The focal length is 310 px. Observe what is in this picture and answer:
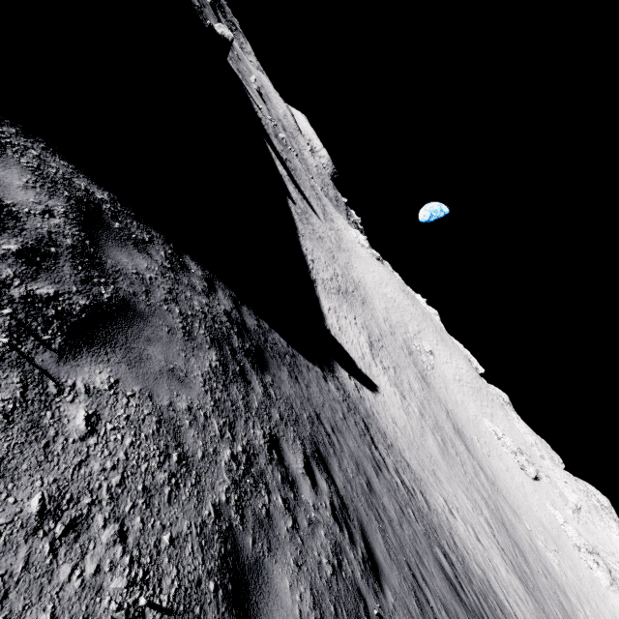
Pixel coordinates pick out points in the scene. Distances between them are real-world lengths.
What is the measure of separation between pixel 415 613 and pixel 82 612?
21.8 feet

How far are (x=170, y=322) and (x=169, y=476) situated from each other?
6.72 ft

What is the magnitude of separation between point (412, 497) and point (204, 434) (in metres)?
15.6

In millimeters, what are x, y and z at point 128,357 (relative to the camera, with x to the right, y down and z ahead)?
(-1689, 446, 2883)

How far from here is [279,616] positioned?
2695mm

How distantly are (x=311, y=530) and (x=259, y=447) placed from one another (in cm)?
129

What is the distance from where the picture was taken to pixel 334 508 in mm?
5320

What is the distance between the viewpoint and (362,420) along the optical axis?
18250mm

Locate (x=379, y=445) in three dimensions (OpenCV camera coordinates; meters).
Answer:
(3.96, 7.67, 17.47)

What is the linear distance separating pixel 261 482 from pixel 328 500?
2.13 meters

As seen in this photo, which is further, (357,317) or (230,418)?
(357,317)

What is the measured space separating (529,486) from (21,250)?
74.1 m

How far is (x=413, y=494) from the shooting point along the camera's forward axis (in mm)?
16000

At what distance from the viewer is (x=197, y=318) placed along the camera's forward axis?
16.2 feet

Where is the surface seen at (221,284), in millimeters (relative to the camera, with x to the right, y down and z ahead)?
(-2132, -594, 7457)

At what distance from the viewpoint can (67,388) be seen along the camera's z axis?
7.18 feet

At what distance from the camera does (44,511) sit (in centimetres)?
167

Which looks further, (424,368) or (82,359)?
(424,368)

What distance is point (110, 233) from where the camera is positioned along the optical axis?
3.96m

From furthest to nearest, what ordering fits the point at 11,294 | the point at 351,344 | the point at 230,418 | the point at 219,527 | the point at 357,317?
the point at 357,317 > the point at 351,344 > the point at 230,418 > the point at 219,527 > the point at 11,294

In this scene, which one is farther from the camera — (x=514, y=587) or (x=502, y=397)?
(x=502, y=397)

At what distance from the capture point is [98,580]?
1.70 metres

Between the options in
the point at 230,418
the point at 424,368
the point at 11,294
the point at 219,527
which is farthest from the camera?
the point at 424,368
